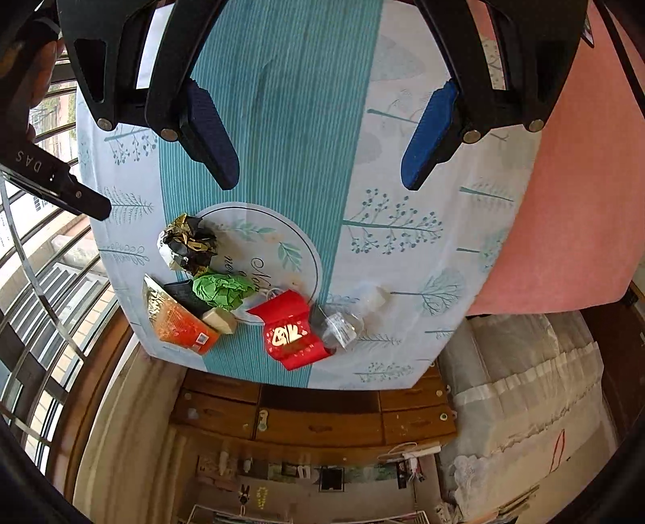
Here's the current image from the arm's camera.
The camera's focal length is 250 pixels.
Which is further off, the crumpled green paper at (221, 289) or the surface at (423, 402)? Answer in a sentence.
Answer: I'd go with the surface at (423, 402).
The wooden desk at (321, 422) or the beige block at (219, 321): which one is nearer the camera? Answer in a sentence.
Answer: The beige block is nearer.
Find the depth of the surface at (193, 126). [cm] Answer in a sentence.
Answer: It's about 6.7 centimetres away.
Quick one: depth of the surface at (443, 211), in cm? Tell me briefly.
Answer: Somewhere near 27.1 centimetres.
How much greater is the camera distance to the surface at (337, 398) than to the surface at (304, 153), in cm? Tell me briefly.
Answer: Roughly 64.8 centimetres.
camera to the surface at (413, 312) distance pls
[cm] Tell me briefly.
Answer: Roughly 36.1 centimetres from the viewpoint.
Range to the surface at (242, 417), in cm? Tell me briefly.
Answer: Approximately 74.9 centimetres.
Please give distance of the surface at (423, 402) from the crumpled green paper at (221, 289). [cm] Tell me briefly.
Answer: Close to 100.6 centimetres.
